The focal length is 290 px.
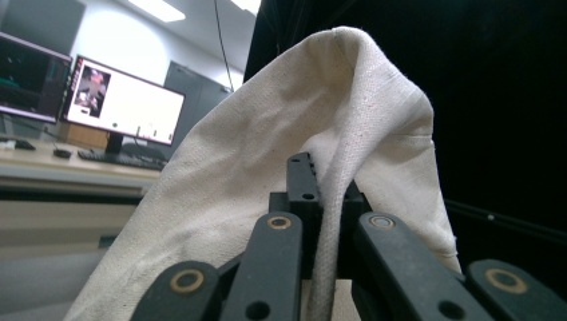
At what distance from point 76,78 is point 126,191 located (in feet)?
2.29

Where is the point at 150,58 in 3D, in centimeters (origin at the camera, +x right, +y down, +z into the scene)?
(-175.2, -135.4, 383.1)

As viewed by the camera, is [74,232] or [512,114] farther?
[74,232]

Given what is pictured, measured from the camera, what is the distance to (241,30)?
435.2 cm

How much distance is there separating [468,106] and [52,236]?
177.8 cm

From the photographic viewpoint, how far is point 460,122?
41.73 inches

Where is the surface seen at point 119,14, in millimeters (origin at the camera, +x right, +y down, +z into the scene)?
(-1956, -1756, 3454)

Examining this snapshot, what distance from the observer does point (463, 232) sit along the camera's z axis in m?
1.02

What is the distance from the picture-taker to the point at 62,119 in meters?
1.49

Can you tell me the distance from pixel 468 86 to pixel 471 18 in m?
0.25

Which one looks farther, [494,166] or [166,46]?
[166,46]

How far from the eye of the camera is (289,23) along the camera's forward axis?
1569 millimetres

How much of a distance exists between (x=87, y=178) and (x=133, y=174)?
0.23 metres

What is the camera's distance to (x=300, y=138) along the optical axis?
0.525ft

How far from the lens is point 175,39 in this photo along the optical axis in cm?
404.5

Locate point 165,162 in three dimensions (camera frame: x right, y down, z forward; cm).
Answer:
(-82.0, 1.8, 202.5)

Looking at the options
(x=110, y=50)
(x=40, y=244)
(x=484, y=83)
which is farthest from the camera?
(x=110, y=50)

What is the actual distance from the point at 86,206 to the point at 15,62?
0.75m

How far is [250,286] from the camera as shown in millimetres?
53

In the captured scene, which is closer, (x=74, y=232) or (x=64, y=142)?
(x=74, y=232)

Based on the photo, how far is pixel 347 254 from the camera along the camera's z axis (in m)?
0.08

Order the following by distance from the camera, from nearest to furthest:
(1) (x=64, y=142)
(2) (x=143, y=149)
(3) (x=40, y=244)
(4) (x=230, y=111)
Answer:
(4) (x=230, y=111) < (3) (x=40, y=244) < (1) (x=64, y=142) < (2) (x=143, y=149)

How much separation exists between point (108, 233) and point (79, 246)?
0.430 ft
